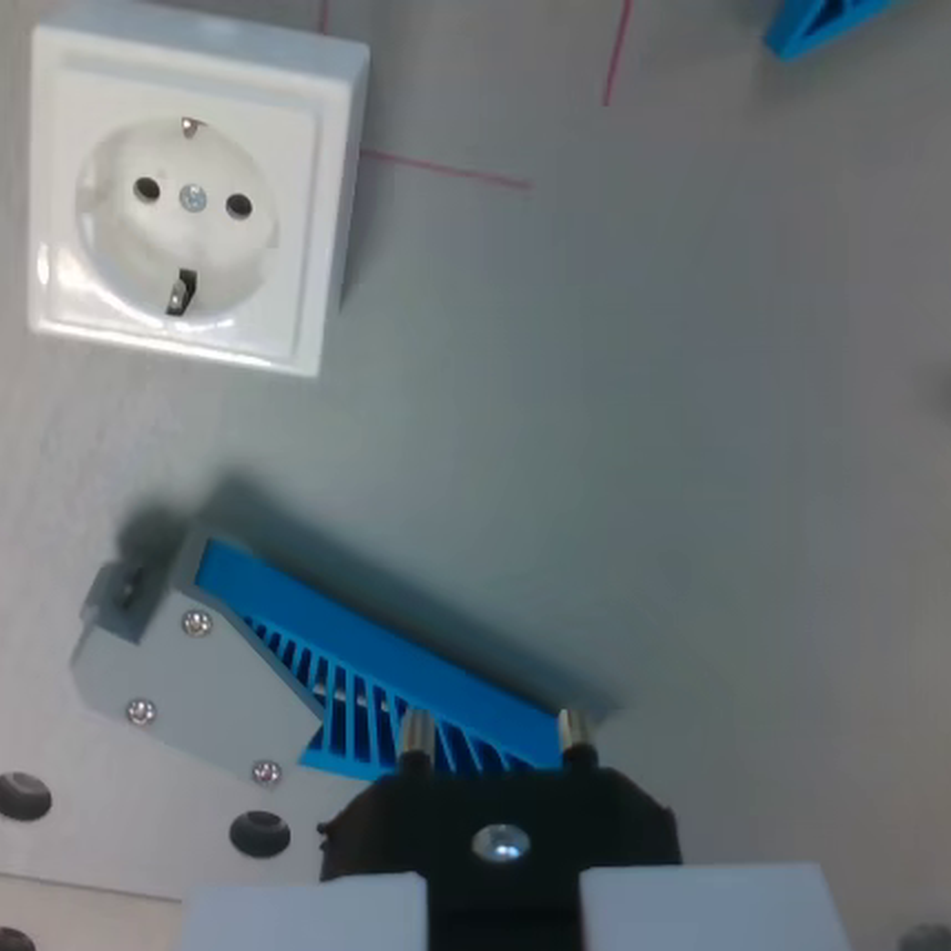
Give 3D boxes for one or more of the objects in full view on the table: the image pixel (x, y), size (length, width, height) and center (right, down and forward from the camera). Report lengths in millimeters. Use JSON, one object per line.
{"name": "blue gray plastic bracket", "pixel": [236, 661], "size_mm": [125, 42, 40], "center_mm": [-40, 55, 351]}
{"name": "blue plastic part", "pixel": [364, 677], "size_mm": [106, 32, 34], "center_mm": [-30, 55, 354]}

